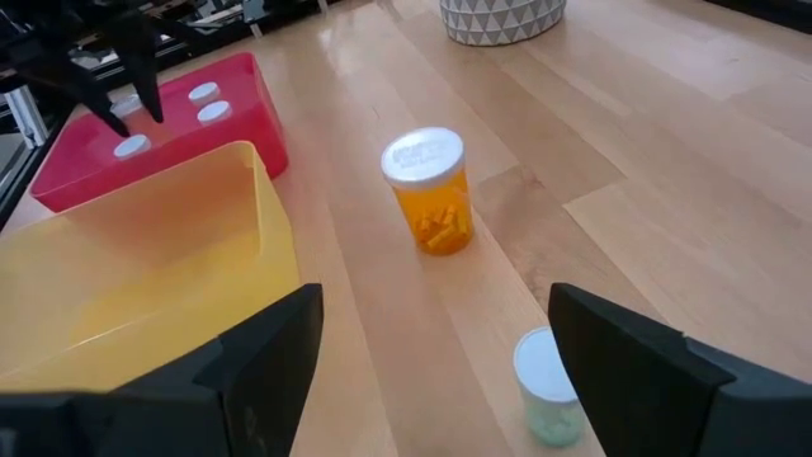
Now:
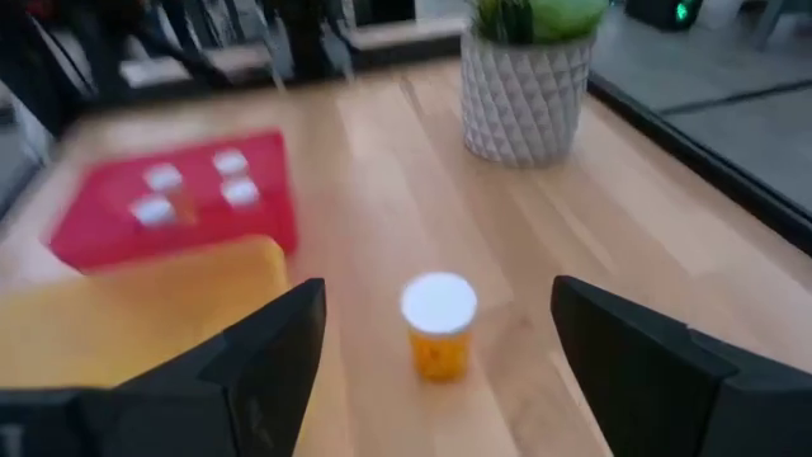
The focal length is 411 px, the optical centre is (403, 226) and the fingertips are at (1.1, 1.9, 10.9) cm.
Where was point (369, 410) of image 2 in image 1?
[375, 293]
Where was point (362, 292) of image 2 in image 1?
[357, 191]
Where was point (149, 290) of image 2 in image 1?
[131, 216]
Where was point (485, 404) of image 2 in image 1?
[497, 265]
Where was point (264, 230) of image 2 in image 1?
[241, 137]
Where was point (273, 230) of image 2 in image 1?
[251, 138]
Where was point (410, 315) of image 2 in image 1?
[392, 171]
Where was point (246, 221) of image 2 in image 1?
[222, 134]
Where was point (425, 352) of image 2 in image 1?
[423, 224]
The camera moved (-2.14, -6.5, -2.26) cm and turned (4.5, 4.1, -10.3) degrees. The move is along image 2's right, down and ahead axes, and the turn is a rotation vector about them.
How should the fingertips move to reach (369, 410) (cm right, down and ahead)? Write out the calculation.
Same point in image 1: (375, 293)
Lens distortion: small
Without the rotation = (375, 293) rotated by (-4.5, -4.1, 10.3) degrees = (330, 318)
Parallax in y = 318 - 410 = -92 px
Pixels from centre = 318 - 226 = 92 px
Depth = (focal length * move down - pixels from centre * move ahead) / parallax = (411 * (-6.5) - 92 * (-2.26)) / (-92) = (-2671.5 - (-207.92)) / (-92) = -2463.58 / (-92) = 26.8 cm
Right of the camera = (x - centre x) * depth / focal length = (369 - 403) * 26.8 / 411 = -2.2 cm
Down from the camera = (y - centre y) * depth / focal length = (410 - 226) * 26.8 / 411 = 12.0 cm
From the fingertips = (right, down, depth) - fingertips = (-2.2, 12.0, 26.8) - (1.1, 1.9, 10.9) = (-3.3, 10.1, 15.9) cm
Would closing now pinch that exact spot? no
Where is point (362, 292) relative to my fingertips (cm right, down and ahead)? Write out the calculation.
Same point in image 1: (357, 191)
Lens distortion: small
Without the rotation = (357, 191) rotated by (-4.5, -4.1, 10.3) degrees = (332, 213)
Parallax in y = 213 - 292 = -79 px
Pixels from centre = 213 - 226 = -13 px
Depth = (focal length * move down - pixels from centre * move ahead) / parallax = (411 * (-6.5) - (-13) * (-2.26)) / (-79) = (-2671.5 - 29.38) / (-79) = -2700.88 / (-79) = 34.2 cm
Right of the camera = (x - centre x) * depth / focal length = (362 - 403) * 34.2 / 411 = -3.4 cm
Down from the camera = (y - centre y) * depth / focal length = (292 - 226) * 34.2 / 411 = 5.5 cm
From the fingertips = (right, down, depth) - fingertips = (-3.4, 5.5, 34.2) - (1.1, 1.9, 10.9) = (-4.5, 3.6, 23.3) cm
Would closing now pinch that exact spot? no
